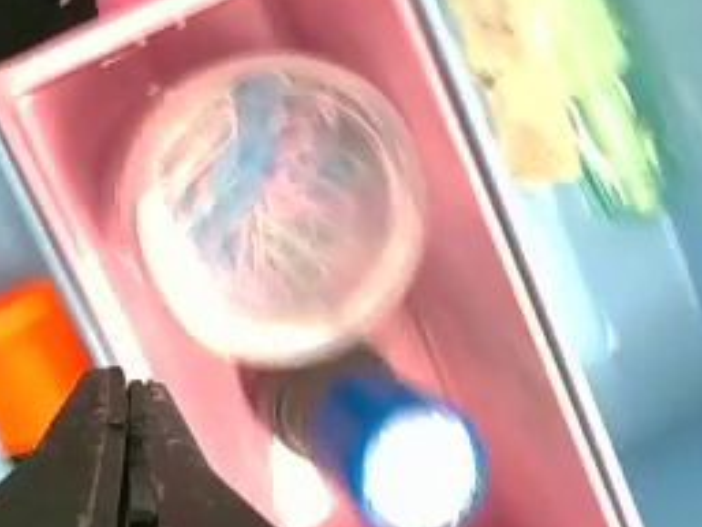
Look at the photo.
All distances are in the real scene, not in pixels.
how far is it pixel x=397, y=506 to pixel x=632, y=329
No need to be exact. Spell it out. Eleven centimetres
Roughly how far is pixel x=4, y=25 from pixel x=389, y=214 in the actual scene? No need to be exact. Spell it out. Ten centimetres
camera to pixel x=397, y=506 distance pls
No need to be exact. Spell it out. Twenty-one centimetres
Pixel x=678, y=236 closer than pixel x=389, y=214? No
